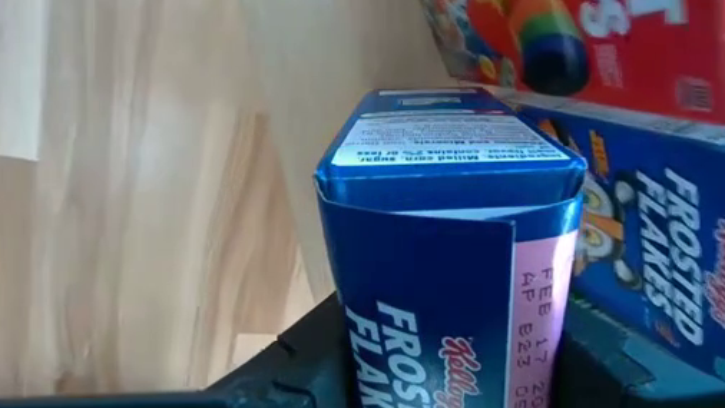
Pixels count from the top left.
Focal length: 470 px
closer to camera (the blue cereal box at <443, 272> vs the surface at <172, 179>) ... The blue cereal box at <443, 272>
farther target (the surface at <380, 251>, the surface at <143, 261>) ... The surface at <143, 261>
sensor-to-surface at <668, 151> distance ... 11.0 cm
the surface at <411, 236> z-depth ... 6.2 cm
the surface at <426, 384> range from camera ... 7.0 cm
